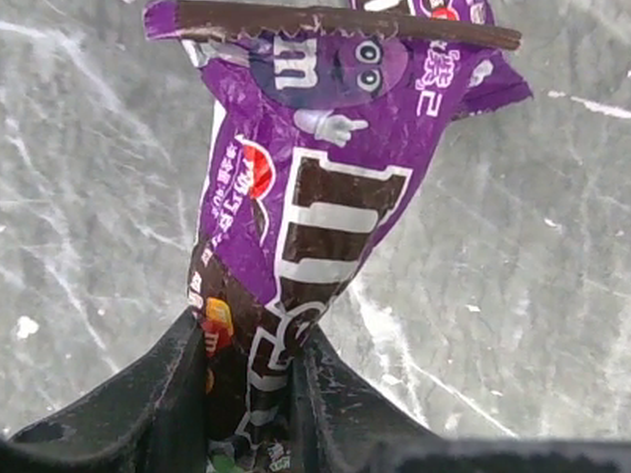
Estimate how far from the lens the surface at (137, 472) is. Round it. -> 0.07 m
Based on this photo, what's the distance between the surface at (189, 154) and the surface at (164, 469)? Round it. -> 0.21 m
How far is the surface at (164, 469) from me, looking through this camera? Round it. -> 0.09 m
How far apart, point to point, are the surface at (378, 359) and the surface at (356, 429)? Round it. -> 0.20 m
